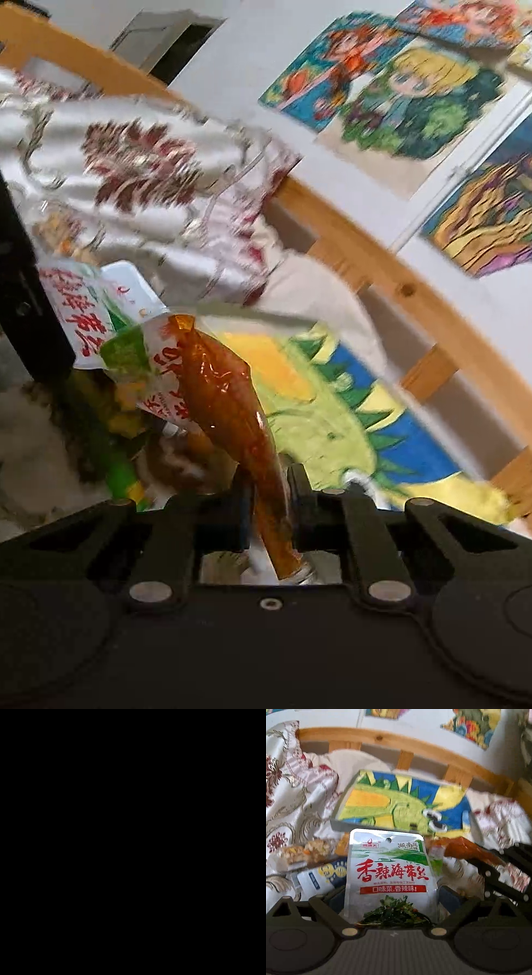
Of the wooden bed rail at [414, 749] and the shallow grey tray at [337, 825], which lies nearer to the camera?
I'd say the shallow grey tray.
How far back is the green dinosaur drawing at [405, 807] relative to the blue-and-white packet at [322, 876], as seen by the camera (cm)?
Depth difference is 22.8 centimetres.
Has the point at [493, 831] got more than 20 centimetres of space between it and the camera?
Yes
